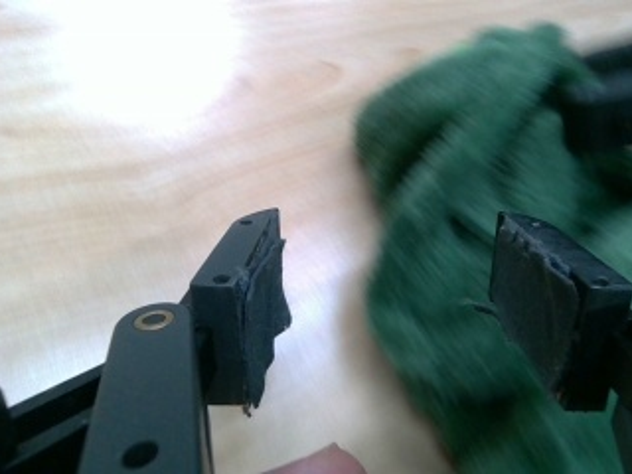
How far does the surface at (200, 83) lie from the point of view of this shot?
0.170 metres.
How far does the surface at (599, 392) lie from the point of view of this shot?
0.070 metres.
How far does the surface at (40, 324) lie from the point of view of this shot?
0.117 metres.
